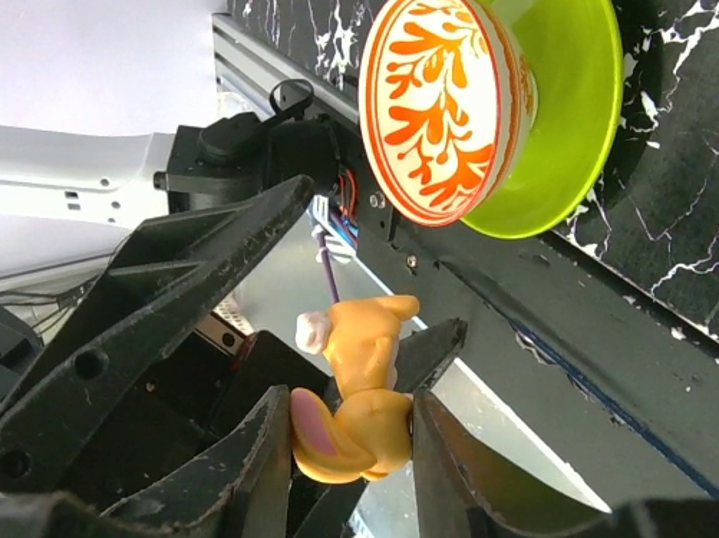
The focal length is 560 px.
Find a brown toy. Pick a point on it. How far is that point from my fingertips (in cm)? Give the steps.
Where the fingertips would meet: pixel (353, 393), depth ~ 14.9 cm
Brown toy: pixel (365, 442), depth ~ 13.6 cm
Ahead = object depth - fingertip depth = 13.6 - 14.9 = -1.3 cm
Right of the fingertips ~ 0.3 cm
Down from the fingertips ~ 1.0 cm
Distance = sqrt(ahead**2 + right**2 + down**2) = sqrt((-1.3)**2 + 0.3**2 + 1.0**2) = 1.7 cm
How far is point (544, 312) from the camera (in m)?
0.33
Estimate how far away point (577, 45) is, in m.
0.26
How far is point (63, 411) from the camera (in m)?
0.15
